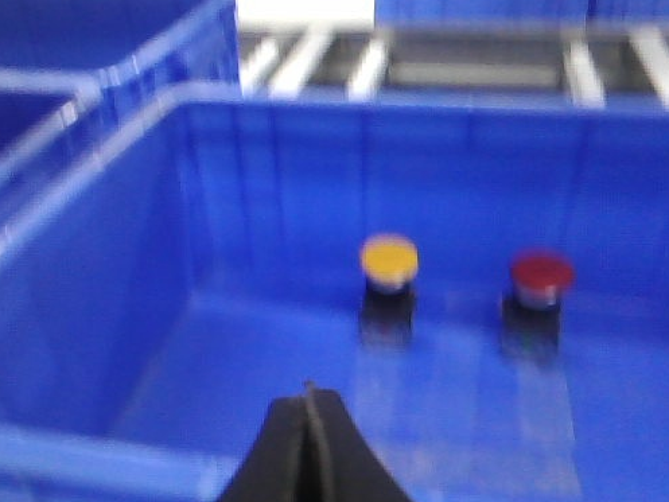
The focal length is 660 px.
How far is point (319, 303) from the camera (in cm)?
47.5
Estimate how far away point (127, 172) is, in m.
0.380
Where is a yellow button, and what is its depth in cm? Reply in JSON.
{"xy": [388, 255], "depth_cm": 40.6}
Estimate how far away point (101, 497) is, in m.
0.199
